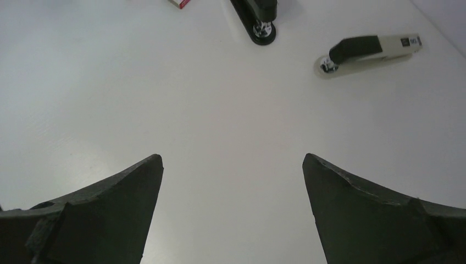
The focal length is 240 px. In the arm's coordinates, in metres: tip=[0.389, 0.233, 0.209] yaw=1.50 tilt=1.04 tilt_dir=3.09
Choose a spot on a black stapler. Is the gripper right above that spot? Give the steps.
Black stapler: at (256, 11)
Going straight down, the gripper lands at: (237, 163)
Error right in the picture ≈ 0.027 m
Error up in the picture ≈ 0.208 m
Picture right, in the arm's axes = (cos(yaw), sin(yaw)) = (cos(1.50), sin(1.50)) = (0.071, 0.997)
Picture up, in the arm's axes = (-sin(yaw), cos(yaw)) = (-0.997, 0.071)
Move = error right * picture right + error up * picture up = 0.027 * (0.071, 0.997) + 0.208 * (-0.997, 0.071) = (-0.205, 0.042) m
Target = tip + move = (0.389, 0.233) + (-0.205, 0.042) = (0.184, 0.275) m
Length of the move = sqrt((-0.205)^2 + 0.042^2) = 0.209 m
Lined up (within 0.02 m)? 0.209 >= 0.02, so no
